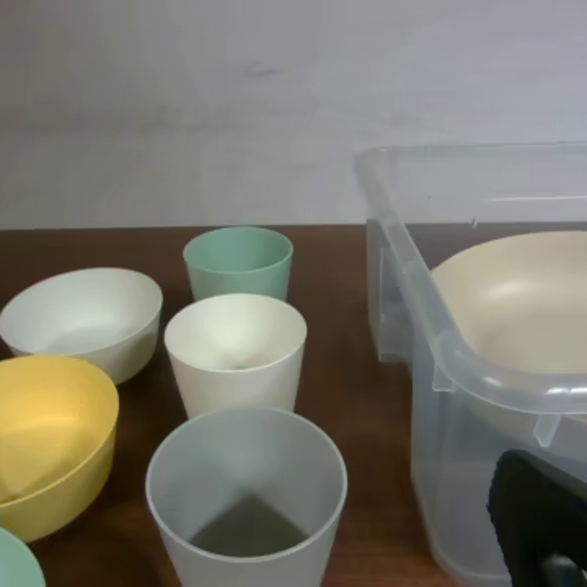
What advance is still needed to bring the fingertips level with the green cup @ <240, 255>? 12.2 in
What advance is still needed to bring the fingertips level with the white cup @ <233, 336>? 8.5 in
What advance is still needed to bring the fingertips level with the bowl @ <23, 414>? 8.0 in
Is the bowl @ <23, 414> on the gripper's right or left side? left
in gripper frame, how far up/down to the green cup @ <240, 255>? 3.2 in down
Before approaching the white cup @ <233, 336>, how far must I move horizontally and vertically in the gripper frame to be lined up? 0.3 in left and 3.8 in down
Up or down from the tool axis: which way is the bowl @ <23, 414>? down
